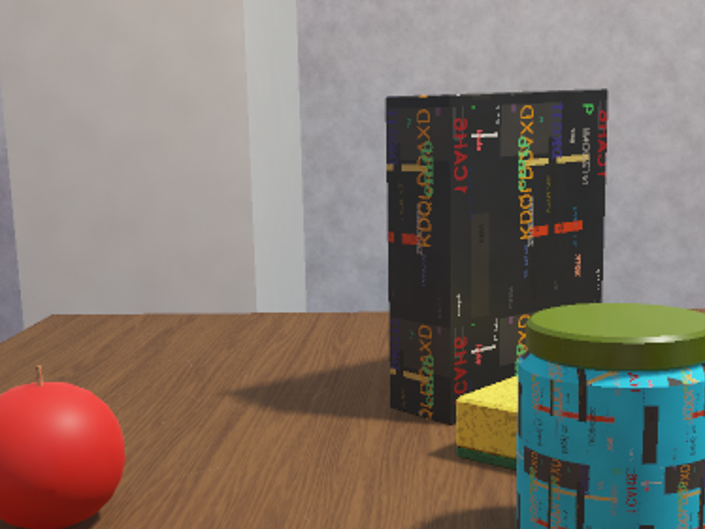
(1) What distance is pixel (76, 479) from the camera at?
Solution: 522mm.
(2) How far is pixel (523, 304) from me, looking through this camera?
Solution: 746mm.
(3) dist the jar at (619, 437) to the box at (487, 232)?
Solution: 268mm.
